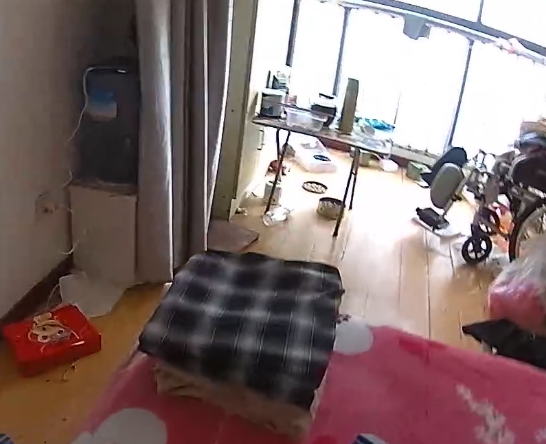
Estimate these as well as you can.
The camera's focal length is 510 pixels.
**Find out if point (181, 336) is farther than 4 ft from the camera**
no

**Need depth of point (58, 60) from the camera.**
~4.5 ft

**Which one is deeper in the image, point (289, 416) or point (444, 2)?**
point (444, 2)

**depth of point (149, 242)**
~5.4 ft

